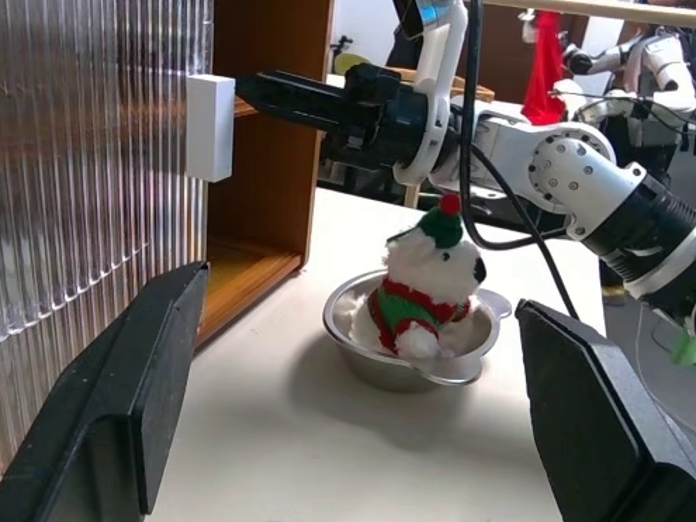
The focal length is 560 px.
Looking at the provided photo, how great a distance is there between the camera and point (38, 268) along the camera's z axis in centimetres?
22.9

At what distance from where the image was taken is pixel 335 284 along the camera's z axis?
1.708 feet

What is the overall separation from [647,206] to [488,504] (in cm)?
19.1

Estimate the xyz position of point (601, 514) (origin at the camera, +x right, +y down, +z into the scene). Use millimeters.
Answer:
(35, 35, 77)

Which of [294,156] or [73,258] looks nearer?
[73,258]

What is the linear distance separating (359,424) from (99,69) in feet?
0.834

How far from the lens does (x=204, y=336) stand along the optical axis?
401mm

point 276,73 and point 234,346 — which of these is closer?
point 276,73

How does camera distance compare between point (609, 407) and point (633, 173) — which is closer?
point (609, 407)

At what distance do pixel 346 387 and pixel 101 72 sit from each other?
25.6cm

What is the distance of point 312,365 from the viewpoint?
410mm

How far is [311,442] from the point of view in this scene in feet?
1.116

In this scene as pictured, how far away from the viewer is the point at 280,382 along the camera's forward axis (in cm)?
38.9

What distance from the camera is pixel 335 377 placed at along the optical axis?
40.2 cm

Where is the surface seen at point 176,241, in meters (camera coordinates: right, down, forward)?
(-0.100, -0.011, 0.320)

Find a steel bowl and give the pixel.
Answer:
(353, 332)

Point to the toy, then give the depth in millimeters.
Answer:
(423, 287), 381 millimeters

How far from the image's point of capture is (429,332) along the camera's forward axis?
0.364 metres

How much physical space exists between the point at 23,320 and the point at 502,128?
273 millimetres
